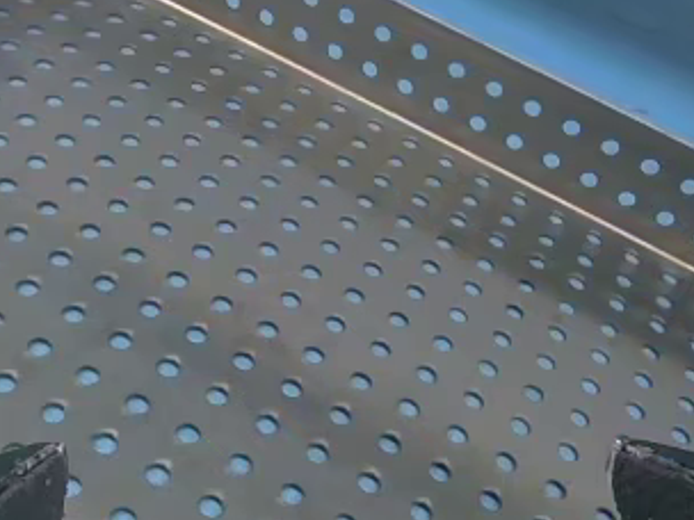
distance from camera to point (1,340)? Approx. 24.4 cm.
Figure out the depth difference between point (660,10) and the closer point (227,288) Approx. 29.2 cm.
What is the distance between the camera and point (245,311)? Approx. 28.6 cm.
Is the separation between point (227,514) and the camera under 50 cm? Write 1 for yes and 0 for no. 1
Report the point-to-point distance between point (245,311) and point (227,288). Approx. 1.1 cm.
please estimate depth for point (505,468) Approx. 27.6 cm.
Point (135,233): more than 12 cm from the lens or not? Write 1 for yes and 0 for no. 1
